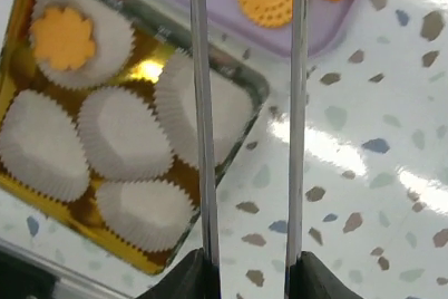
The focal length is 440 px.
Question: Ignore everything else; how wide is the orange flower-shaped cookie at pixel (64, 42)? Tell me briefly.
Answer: I'd put it at 41mm.

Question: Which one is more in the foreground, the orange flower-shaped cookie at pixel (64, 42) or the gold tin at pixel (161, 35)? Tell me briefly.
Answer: It's the gold tin.

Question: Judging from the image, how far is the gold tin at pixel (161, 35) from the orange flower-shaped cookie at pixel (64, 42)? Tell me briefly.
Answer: They're about 90mm apart.

